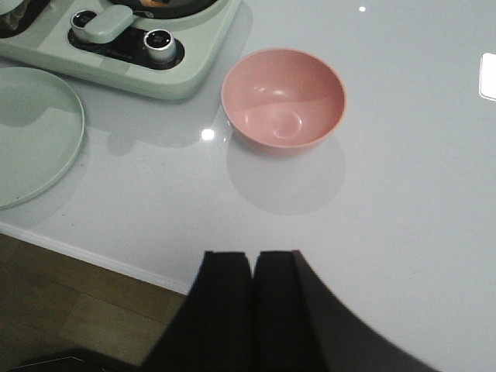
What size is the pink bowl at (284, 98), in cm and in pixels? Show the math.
Real size: about 12.8 cm
Opposite edges: (231, 123), (337, 75)
Size in the image = sqrt((337 - 231)^2 + (123 - 75)^2) = 116 px
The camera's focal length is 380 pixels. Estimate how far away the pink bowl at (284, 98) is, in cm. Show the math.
Depth = focal length * real size / size in the image = 380 * 12.8 / 116 = 41.9 cm
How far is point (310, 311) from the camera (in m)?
0.081
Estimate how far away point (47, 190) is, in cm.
40.9
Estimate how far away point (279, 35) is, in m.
0.524
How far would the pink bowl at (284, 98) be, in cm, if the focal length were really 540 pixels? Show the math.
Depth = focal length * real size / size in the image = 540 * 12.8 / 116 = 59.6 cm
